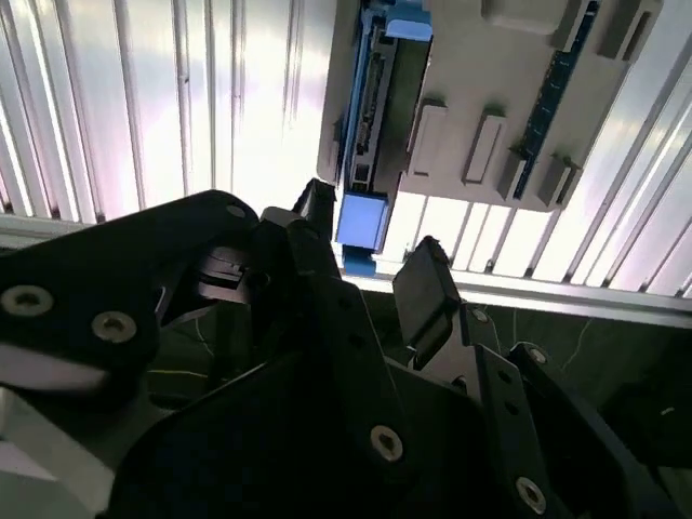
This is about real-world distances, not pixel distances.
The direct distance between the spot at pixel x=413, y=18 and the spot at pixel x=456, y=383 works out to twelve centimetres.
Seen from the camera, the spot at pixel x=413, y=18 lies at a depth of fifteen centimetres.
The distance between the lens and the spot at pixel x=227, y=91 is thirty-two centimetres.
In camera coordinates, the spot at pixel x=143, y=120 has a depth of thirty-three centimetres.
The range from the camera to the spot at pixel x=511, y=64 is thirty centimetres.
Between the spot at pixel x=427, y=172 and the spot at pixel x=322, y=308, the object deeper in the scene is the spot at pixel x=427, y=172.
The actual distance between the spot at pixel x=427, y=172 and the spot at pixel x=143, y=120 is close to twenty-three centimetres.
